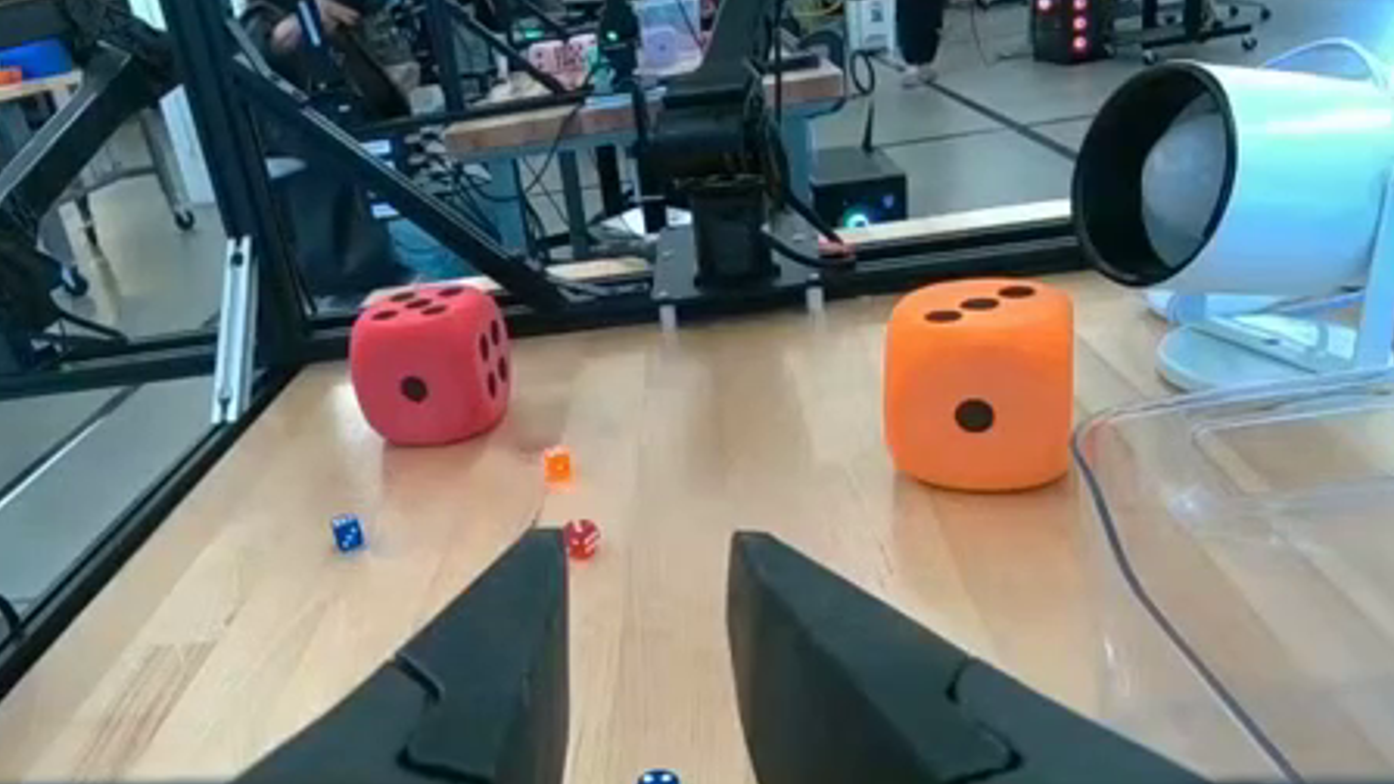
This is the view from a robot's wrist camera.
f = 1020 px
For the dice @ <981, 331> to get to the small blue die @ <654, 782>, it must be dragged across the image to the left.
With respect to the red die @ <427, 340>, the dice is positioned to the right in the frame.
In distance from the camera, the small blue die @ <654, 782> compared with the red die @ <427, 340> is closer.
In this shot, the vertical image direction of the small blue die @ <654, 782> with respect to the red die @ <427, 340> is down.
